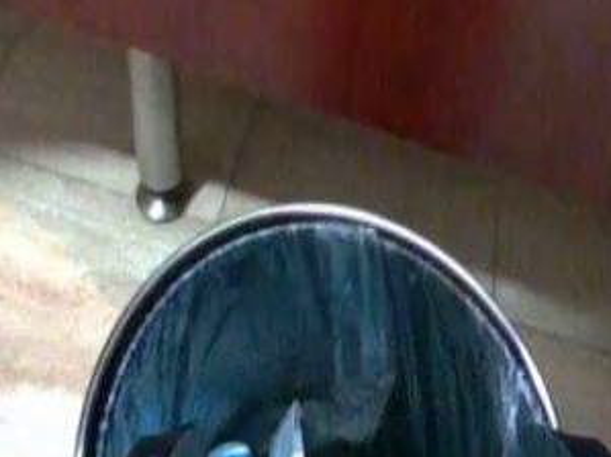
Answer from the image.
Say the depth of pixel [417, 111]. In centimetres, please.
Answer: 51.8
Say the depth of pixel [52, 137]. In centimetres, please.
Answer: 75.7
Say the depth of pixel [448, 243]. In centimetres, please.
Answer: 73.8
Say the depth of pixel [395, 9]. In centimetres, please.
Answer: 47.4
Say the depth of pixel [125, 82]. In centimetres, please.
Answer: 81.4
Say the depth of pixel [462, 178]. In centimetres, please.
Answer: 78.8
